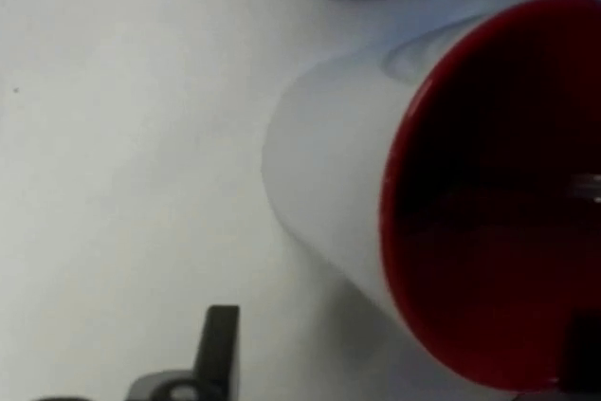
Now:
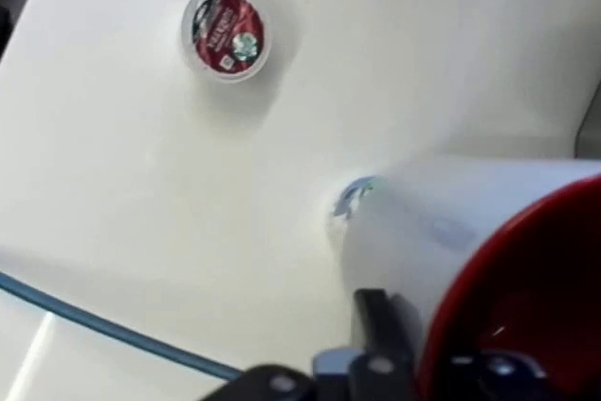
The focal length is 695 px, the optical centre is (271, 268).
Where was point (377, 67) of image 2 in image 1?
[115, 257]
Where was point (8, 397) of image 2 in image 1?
out of view
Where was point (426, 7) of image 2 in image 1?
[244, 191]
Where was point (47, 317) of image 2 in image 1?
out of view
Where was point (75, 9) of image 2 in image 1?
out of view
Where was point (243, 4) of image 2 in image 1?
out of view
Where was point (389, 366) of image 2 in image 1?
on the gripper
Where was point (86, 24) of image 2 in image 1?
out of view
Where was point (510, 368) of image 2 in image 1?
on the gripper
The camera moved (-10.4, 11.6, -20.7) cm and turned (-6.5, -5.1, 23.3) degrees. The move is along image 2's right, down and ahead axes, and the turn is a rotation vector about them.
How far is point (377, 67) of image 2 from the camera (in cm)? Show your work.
In image 1: (115, 257)
Lens distortion: small
With the camera's turn undone = (115, 257) rotated by (6.5, 5.1, -23.3) degrees = (169, 230)
Disparity in x = 169 − 377 = -208 px
Pixels from centre = 169 − 271 = -102 px
Depth = (focal length × move right − pixels from centre × move ahead) / disparity = (695 × (-10.4) − (-102) × (-20.7)) / (-208) = (-7228 − 2111.4) / (-208) = -9339.4 / (-208) = 44.9 cm
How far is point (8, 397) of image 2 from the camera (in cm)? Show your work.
In image 1: out of view, so can't triangulate
Depth ≈ 41.8 cm
